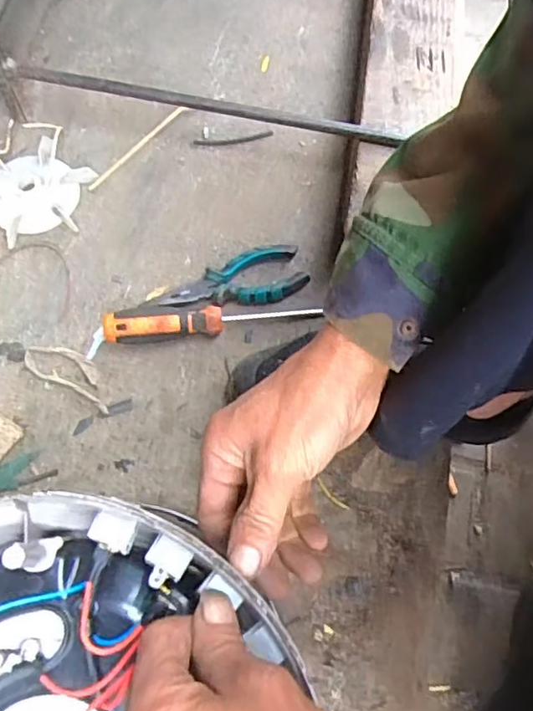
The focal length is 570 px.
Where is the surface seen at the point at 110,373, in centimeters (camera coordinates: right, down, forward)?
(-14.5, 1.6, 53.1)

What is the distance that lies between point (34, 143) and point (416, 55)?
1.413 ft

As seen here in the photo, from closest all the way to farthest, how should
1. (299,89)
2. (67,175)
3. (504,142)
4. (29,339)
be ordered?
(504,142), (29,339), (67,175), (299,89)

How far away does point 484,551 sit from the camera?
2.228 ft

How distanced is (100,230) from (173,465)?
0.840ft

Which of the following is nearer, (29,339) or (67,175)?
(29,339)

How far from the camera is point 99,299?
0.56 meters

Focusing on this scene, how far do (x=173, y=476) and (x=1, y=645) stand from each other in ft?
0.67

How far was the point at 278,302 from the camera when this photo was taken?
561 millimetres

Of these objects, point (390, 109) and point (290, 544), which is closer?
point (290, 544)

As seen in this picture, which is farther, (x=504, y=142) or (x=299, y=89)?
(x=299, y=89)

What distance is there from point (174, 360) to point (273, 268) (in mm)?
138

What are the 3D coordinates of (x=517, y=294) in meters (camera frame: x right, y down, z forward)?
(0.101, -0.025, 0.228)

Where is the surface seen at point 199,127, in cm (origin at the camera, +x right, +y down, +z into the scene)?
(-7.6, -25.9, 63.5)

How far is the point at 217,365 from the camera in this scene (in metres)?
0.54

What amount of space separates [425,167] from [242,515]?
21.1 cm

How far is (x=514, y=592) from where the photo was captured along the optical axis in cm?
66.6

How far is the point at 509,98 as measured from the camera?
0.885ft

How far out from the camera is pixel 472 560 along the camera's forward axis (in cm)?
67.6

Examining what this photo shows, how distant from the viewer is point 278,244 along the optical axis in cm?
57.0

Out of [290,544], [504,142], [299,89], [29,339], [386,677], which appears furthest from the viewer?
[299,89]

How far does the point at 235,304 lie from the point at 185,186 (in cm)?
15.2

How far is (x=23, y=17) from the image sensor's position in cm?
63.1
